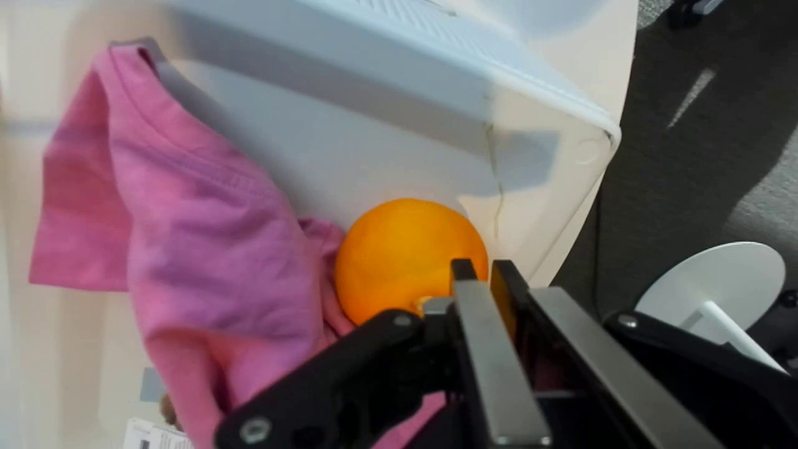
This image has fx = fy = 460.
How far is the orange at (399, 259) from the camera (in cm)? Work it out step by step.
Actual size ≈ 8.0 cm
Endpoints: (336, 292), (470, 223)
Size in pixels = √((470 - 336)² + (292 - 223)²) = 151 px
Depth = focal length · actual size / size in pixels = 460 · 8.0 / 151 = 24.4 cm
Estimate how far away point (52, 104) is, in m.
0.184
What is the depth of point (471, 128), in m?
0.218
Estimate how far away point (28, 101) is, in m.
0.182
